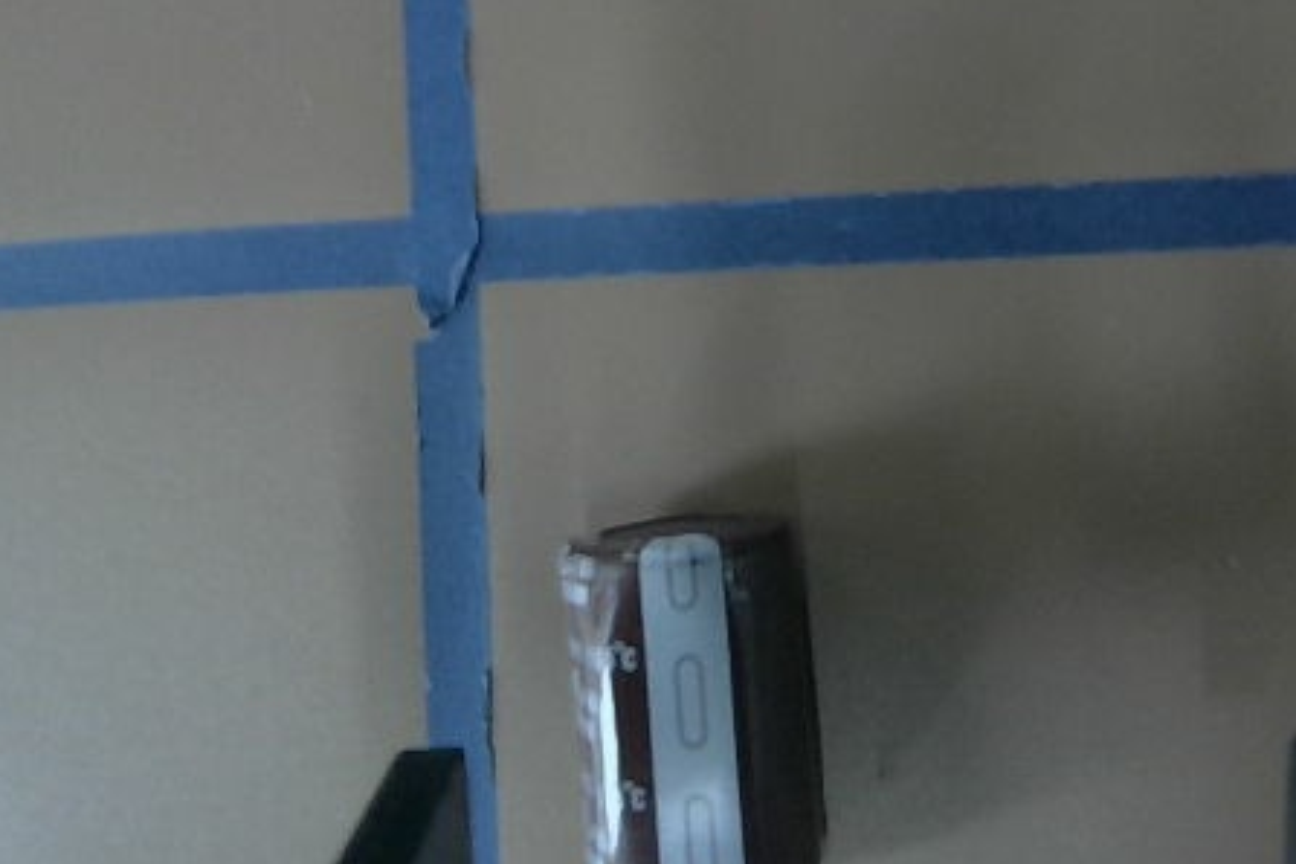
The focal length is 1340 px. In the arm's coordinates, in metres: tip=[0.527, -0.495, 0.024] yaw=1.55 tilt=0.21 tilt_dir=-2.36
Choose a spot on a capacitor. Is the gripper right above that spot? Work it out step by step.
Capacitor: pixel (685, 607)
Going straight down, the gripper lands at: (878, 722)
Offset right in the picture ≈ -0.020 m
Offset up in the picture ≈ 0.022 m
Picture right, in the arm's axes = (cos(yaw), sin(yaw)) = (cos(1.55), sin(1.55)) = (0.021, 1.000)
Picture up, in the arm's axes = (-sin(yaw), cos(yaw)) = (-1.000, 0.021)
Move = offset right * picture right + offset up * picture up = -0.020 * (0.021, 1.000) + 0.022 * (-1.000, 0.021) = (-0.022, -0.020) m
Goal = tip + move = (0.527, -0.495) + (-0.022, -0.020) = (0.505, -0.515) m
Distance to move = sqrt((-0.022)^2 + (-0.020)^2) = 0.030 m
Lined up (within 0.02 m)? 0.030 >= 0.02, so no
